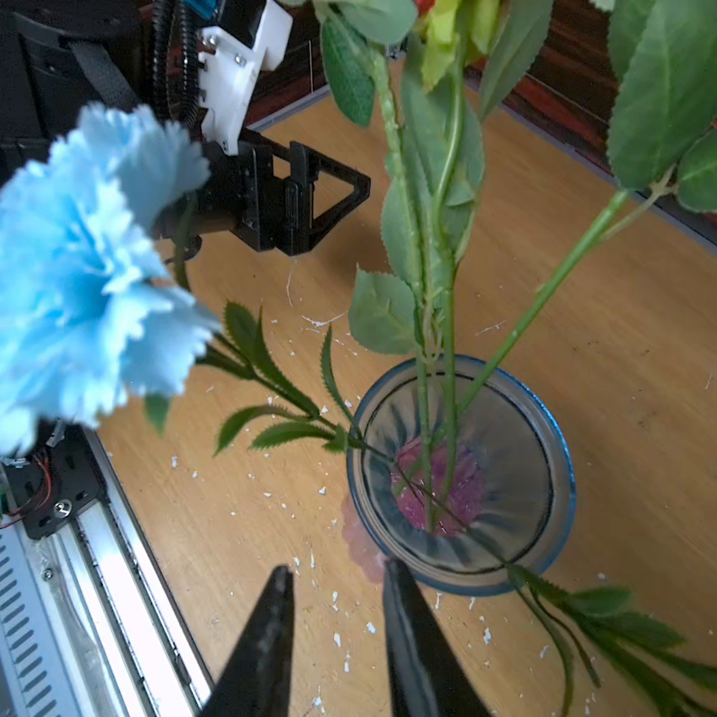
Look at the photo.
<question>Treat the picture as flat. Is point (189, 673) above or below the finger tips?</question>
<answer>below</answer>
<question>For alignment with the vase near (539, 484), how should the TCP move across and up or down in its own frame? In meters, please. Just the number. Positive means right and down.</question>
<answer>+0.097, +0.045</answer>
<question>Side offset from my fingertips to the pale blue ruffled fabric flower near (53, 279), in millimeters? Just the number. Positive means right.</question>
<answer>-46</answer>
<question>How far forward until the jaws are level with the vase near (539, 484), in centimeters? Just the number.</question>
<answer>8.0</answer>
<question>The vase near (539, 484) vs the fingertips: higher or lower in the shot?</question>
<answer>higher</answer>
